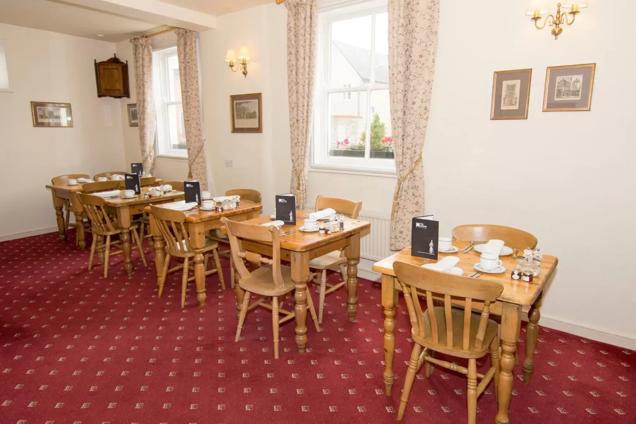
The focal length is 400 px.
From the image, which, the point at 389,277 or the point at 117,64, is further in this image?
the point at 117,64

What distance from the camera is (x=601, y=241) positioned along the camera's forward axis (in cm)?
294

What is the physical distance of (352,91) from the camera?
4339 millimetres

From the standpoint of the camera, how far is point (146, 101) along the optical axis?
6211 millimetres

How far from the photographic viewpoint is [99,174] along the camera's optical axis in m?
6.13

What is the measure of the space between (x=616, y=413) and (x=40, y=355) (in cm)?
375

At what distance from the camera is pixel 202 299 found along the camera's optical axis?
364 centimetres

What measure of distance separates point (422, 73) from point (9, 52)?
18.9 feet

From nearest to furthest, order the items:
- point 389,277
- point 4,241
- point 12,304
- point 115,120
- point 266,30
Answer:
point 389,277, point 12,304, point 266,30, point 4,241, point 115,120

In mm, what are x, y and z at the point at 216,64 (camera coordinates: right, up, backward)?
(-1346, 1965, -5296)

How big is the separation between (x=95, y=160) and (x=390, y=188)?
17.2 ft

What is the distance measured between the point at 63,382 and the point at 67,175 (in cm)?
422

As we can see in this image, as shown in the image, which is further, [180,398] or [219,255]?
[219,255]

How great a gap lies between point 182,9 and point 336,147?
8.21 feet

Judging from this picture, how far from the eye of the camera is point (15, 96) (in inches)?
225

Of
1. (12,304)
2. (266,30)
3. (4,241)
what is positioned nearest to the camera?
(12,304)

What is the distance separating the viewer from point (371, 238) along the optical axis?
4129mm

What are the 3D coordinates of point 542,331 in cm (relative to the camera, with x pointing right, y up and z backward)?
(180, -96, -318)

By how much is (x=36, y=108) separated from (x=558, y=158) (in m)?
6.77

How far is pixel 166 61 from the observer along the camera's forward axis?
21.0 feet

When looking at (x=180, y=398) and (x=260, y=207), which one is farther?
(x=260, y=207)

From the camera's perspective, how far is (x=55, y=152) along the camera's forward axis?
6.19 meters

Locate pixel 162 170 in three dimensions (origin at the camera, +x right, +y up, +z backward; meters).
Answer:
(-2.54, 0.69, -6.52)
